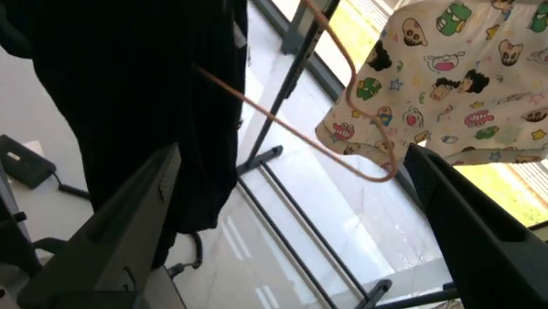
* **the spot at pixel 361,106 distance from viewpoint:** 63.2 centimeters
* **the spot at pixel 15,111 distance from viewpoint:** 116.3 centimeters
* **the spot at pixel 59,215 distance from viewpoint:** 99.3 centimeters
* **the spot at pixel 335,197 distance from viewpoint:** 139.4 centimeters
* **the spot at pixel 306,214 distance from viewpoint:** 130.5 centimeters
* **the spot at pixel 414,67 distance from viewpoint:** 55.8 centimeters
* **distance from camera to the spot at pixel 268,236:** 117.1 centimeters
* **the spot at pixel 361,106 distance from the spot at pixel 59,215:** 104.7 centimeters
